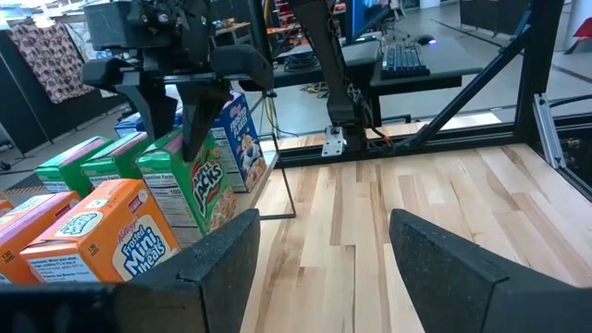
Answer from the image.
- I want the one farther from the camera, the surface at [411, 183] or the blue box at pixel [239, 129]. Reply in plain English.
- Of the surface at [411, 183] and the blue box at pixel [239, 129], the more distant from the viewpoint is the surface at [411, 183].
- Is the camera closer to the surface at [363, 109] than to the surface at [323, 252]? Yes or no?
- No
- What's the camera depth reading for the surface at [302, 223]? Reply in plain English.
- The camera sees the surface at [302, 223] at a depth of 22.3 in.
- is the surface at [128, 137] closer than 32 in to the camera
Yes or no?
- Yes
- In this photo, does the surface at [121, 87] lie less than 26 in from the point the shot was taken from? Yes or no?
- Yes
